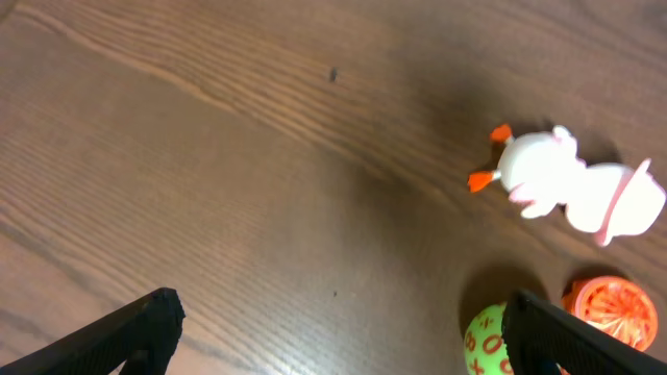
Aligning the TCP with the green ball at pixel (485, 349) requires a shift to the right.
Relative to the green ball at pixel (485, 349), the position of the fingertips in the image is higher.
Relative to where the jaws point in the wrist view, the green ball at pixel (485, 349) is 0.11 metres down.
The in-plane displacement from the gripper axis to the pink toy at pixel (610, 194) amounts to 0.19 metres to the right and 0.03 metres down.
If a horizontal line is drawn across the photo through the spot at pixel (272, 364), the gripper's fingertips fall above it.
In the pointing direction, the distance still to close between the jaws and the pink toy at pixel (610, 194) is 0.13 metres.
